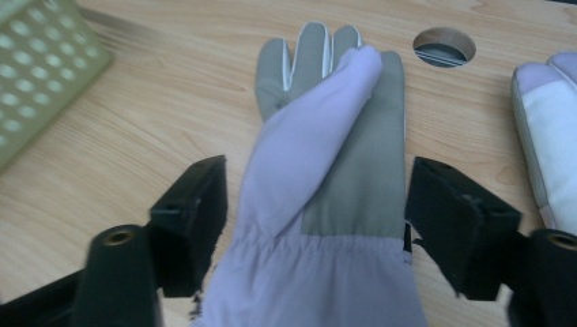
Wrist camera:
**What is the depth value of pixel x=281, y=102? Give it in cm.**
About 21.0 centimetres.

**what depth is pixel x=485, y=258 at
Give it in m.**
Roughly 0.068 metres from the viewpoint.

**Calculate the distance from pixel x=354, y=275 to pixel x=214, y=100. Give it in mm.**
That's roughly 181 millimetres.

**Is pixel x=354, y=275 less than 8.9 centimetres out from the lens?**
No

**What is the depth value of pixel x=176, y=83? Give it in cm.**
26.9 centimetres, roughly.

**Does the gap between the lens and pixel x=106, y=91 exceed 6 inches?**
Yes

